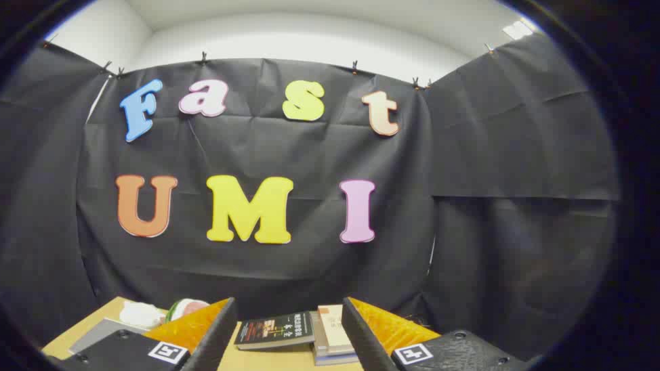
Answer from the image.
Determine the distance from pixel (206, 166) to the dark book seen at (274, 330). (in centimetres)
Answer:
about 78.6 cm
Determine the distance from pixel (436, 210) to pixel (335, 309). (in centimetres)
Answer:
about 76.4 cm
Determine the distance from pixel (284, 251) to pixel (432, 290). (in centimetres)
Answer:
about 80.3 cm
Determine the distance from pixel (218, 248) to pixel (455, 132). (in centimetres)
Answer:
about 126.6 cm
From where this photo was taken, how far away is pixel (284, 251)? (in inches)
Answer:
about 33.7 in
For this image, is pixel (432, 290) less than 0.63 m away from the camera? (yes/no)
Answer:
no
